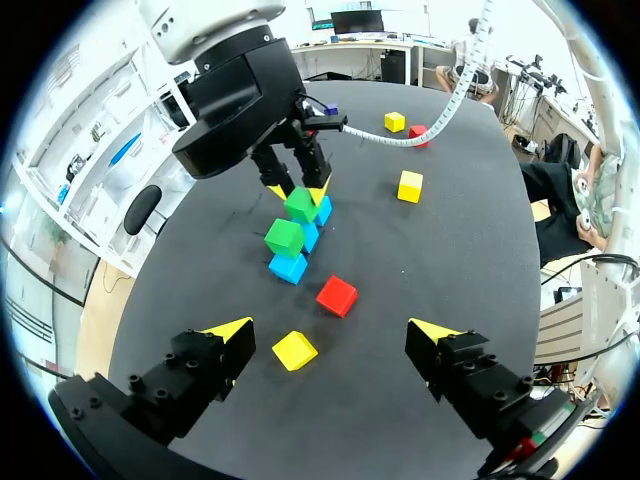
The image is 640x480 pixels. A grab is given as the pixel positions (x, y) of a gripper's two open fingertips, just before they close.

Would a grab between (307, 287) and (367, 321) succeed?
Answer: Yes

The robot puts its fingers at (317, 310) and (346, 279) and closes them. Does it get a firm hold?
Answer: Yes

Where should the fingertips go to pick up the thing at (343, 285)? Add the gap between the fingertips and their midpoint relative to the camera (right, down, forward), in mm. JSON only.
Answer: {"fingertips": [[319, 288], [359, 312]], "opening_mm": 53, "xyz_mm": [10, 60, 224]}

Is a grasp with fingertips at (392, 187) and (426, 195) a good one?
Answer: Yes

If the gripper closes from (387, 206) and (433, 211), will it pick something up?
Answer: No

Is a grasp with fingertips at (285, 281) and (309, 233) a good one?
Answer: Yes

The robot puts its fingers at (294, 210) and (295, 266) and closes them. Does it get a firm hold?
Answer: No

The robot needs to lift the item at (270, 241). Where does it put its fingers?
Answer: [[257, 256], [325, 245]]

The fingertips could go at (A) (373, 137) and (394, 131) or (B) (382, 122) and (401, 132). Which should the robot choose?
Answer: B

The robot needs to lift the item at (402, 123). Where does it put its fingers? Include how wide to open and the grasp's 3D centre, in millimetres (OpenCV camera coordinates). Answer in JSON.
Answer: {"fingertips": [[385, 130], [405, 123]], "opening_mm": 57, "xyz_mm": [135, -240, 366]}

